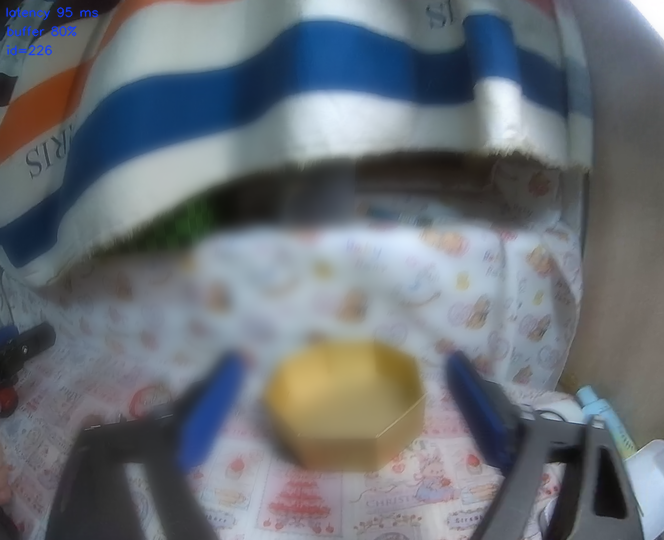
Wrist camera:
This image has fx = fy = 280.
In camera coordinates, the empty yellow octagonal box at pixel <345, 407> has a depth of 22.0 cm.
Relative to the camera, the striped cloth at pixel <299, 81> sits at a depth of 15.5 cm.
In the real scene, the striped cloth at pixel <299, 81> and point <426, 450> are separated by 27.0 cm, point to point.
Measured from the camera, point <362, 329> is 26.8 cm away.
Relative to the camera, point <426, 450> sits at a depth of 16.4 cm.
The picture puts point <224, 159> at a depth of 21.8 cm.
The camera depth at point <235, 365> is 9.5 cm.
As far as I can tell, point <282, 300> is 26.1 cm from the camera.
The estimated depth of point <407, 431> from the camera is 16.4 cm.
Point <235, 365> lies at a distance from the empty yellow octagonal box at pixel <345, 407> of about 15.6 cm.
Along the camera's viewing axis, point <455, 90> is 21.2 cm out.
